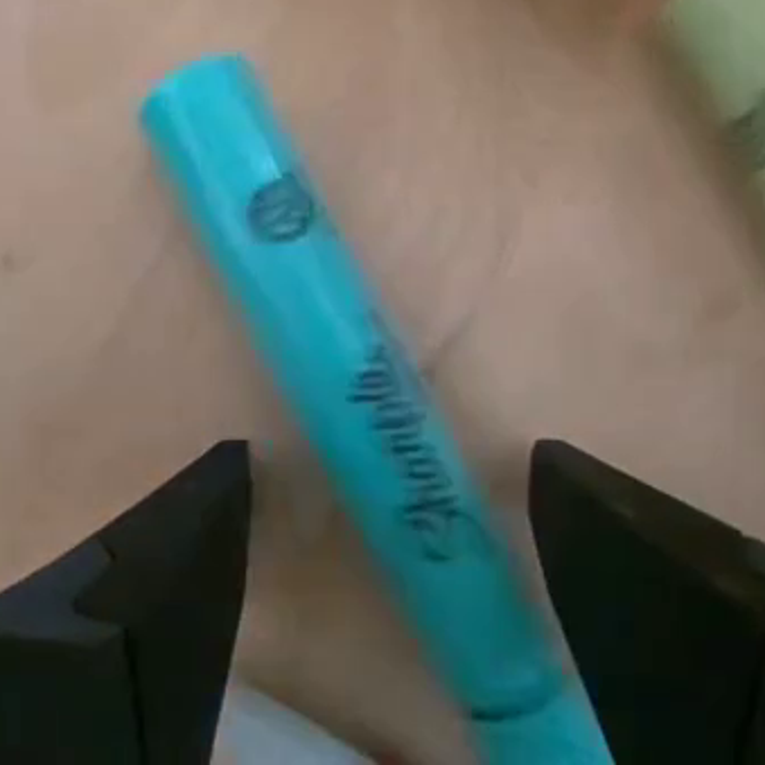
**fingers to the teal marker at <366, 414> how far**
2.0cm

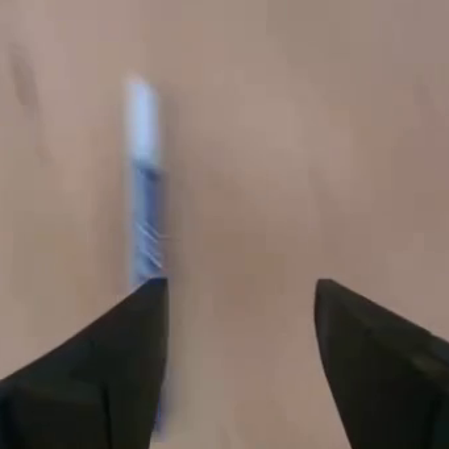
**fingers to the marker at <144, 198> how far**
7.5cm

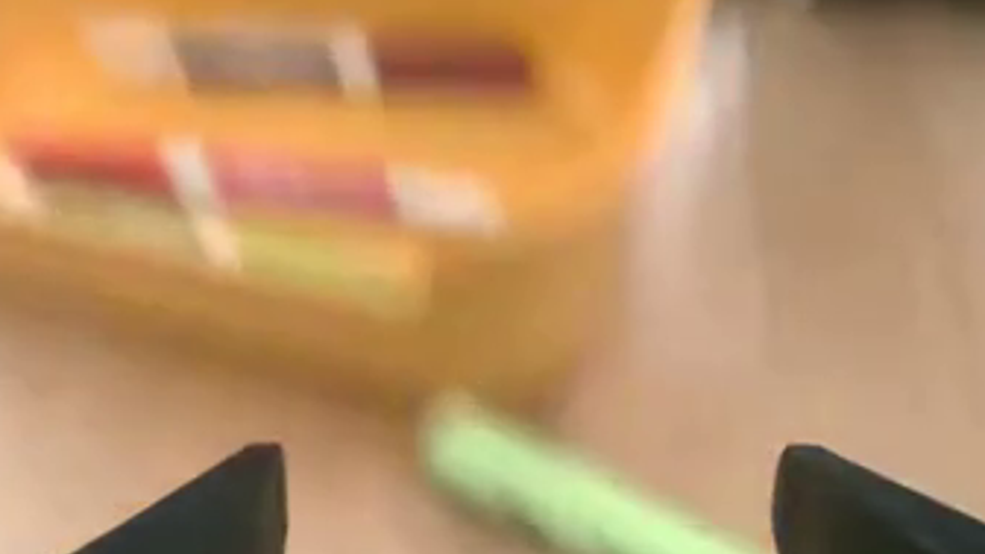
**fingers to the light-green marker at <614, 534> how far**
8.8cm

